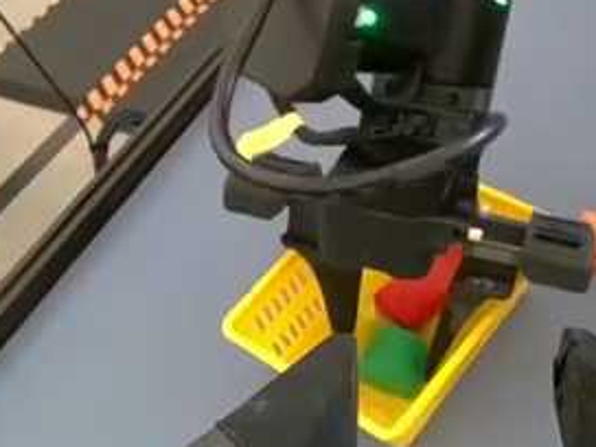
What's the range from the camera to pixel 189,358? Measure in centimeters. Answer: Pixel 189,358 sits about 45.2 cm away.
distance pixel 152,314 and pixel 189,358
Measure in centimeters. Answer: Around 4.7 cm, point to point.
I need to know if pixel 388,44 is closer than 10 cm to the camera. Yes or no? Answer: no
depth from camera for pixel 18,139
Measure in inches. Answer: Approximately 83.0 in.
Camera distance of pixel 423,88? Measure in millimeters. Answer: Approximately 286 mm.
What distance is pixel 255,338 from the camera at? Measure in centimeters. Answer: Maybe 39.0 cm.
